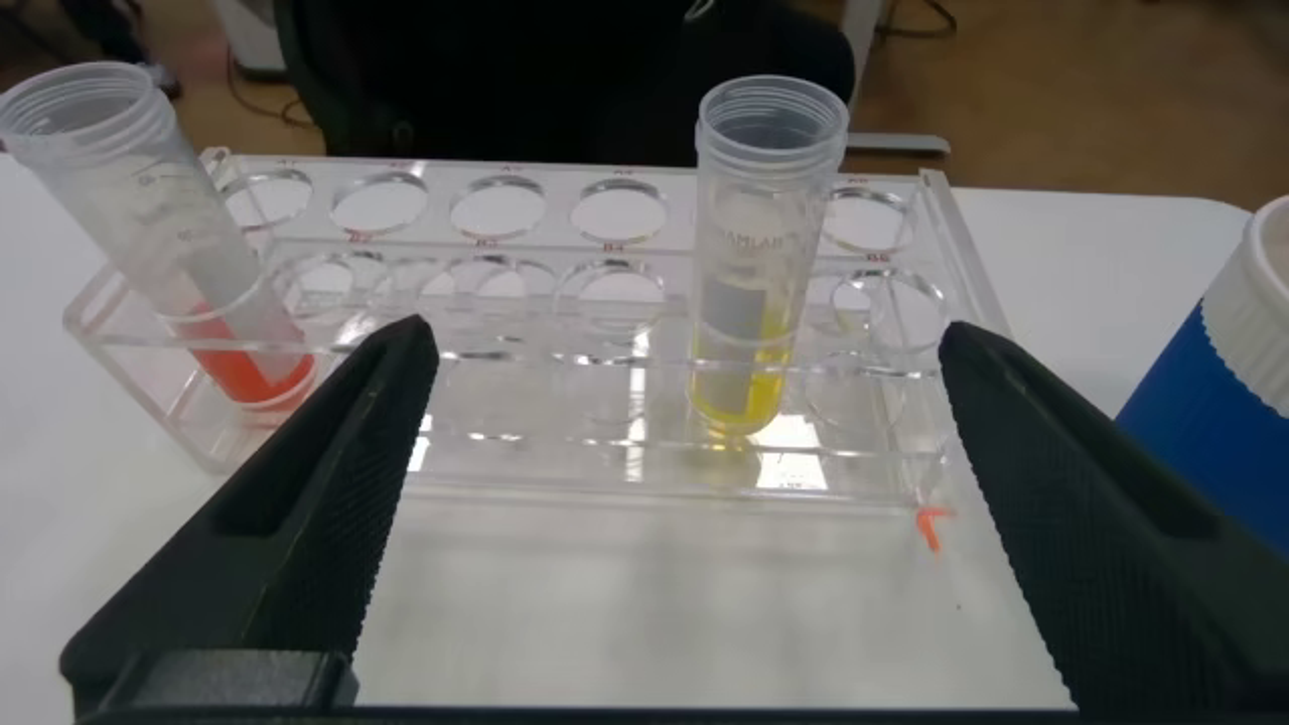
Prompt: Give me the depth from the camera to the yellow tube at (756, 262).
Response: Depth: 15.6 cm.

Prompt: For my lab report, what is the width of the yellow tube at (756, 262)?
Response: Looks like 2.9 cm.

